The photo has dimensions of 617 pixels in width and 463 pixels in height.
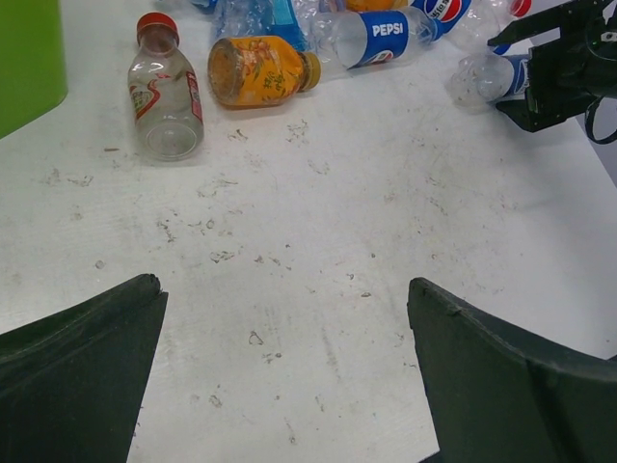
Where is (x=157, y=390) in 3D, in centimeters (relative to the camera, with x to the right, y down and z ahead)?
(-11.6, 12.2, 31.6)

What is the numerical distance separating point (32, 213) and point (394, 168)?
371 mm

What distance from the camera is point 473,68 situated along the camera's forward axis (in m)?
0.59

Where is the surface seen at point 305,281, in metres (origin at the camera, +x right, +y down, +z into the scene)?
(-0.003, 0.047, 0.398)

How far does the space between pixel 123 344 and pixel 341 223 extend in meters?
0.34

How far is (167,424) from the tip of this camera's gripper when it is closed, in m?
0.23

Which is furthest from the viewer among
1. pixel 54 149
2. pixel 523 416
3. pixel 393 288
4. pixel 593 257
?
pixel 593 257

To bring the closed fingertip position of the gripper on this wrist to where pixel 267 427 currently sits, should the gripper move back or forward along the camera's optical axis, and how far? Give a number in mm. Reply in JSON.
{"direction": "forward", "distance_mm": 186}

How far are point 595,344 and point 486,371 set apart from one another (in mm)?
544

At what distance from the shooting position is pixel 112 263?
337 mm

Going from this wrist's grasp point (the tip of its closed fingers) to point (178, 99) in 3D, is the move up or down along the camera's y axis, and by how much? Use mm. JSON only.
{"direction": "up", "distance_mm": 131}

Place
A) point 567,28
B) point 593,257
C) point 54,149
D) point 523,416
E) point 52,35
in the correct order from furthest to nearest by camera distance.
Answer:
point 593,257 → point 567,28 → point 54,149 → point 52,35 → point 523,416

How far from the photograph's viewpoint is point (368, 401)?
376 mm

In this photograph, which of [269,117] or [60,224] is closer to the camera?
[60,224]

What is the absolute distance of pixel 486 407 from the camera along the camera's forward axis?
0.282 feet

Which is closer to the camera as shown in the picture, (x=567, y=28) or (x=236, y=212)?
(x=236, y=212)

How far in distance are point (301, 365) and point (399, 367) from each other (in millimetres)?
101

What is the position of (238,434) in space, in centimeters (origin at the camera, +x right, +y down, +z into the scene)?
(-5.5, 16.1, 32.5)

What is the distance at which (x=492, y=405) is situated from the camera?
0.08 metres

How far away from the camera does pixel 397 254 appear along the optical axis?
1.479ft

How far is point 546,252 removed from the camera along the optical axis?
1.778ft

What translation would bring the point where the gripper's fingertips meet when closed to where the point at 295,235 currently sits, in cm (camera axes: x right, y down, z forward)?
(-0.4, -1.4, 26.3)

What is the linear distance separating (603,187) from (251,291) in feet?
1.94

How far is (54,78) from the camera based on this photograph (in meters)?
0.34

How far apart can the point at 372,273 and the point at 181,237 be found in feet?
0.63

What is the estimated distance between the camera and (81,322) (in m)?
0.10

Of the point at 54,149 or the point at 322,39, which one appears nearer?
the point at 54,149
